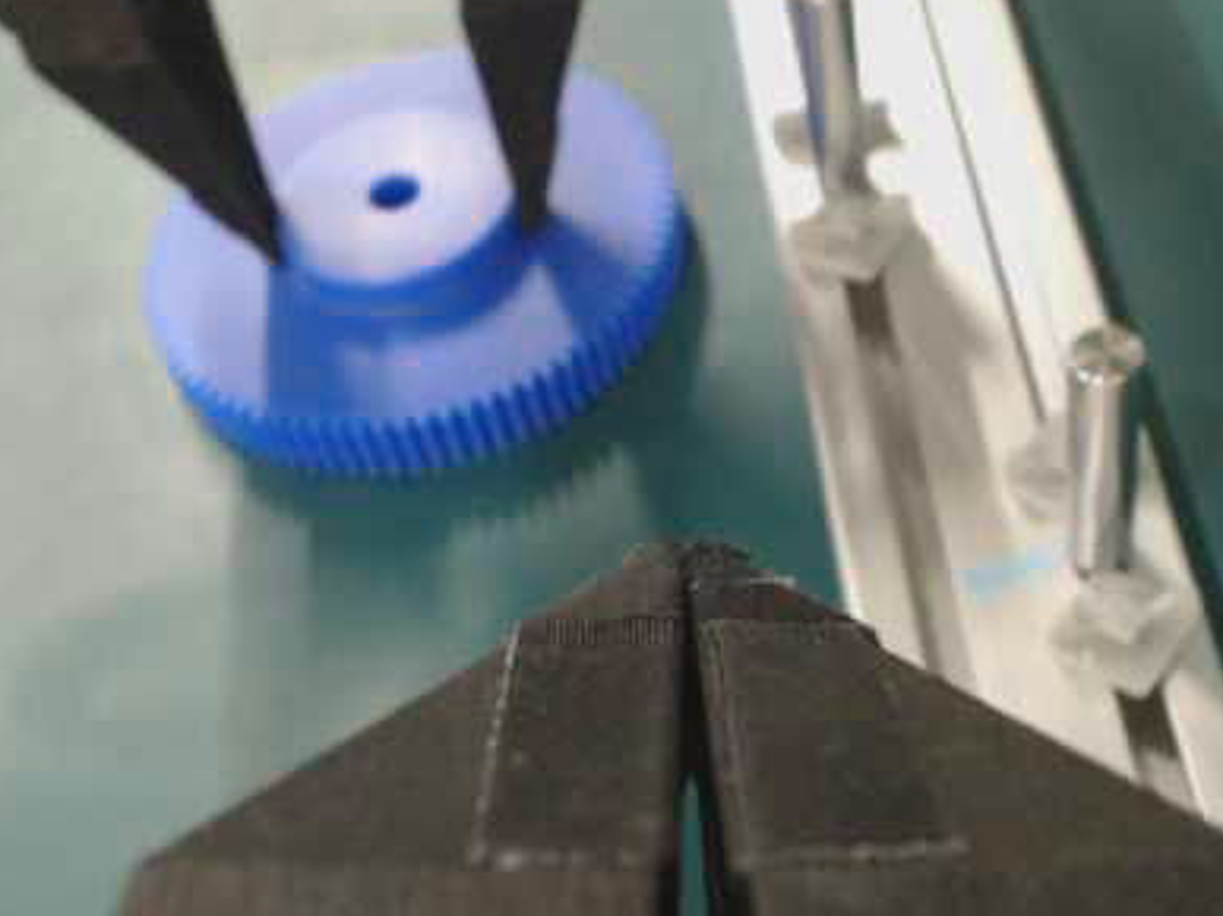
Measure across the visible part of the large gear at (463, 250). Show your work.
True size ≈ 11.7 cm
Endpoints: (162, 351), (672, 181)
Size in the image = √((672 − 162)² + (351 − 181)²) = 538 px
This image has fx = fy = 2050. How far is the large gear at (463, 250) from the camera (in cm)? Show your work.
Distance from the camera = focal length × true size ÷ size in the image = 2050 × 11.7 ÷ 538 = 44.6 cm
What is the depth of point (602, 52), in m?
0.509
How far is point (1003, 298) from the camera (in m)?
0.410
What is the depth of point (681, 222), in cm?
45.9
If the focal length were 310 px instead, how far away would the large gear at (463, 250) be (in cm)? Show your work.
Distance from the camera = focal length × true size ÷ size in the image = 310 × 11.7 ÷ 538 = 6.7 cm
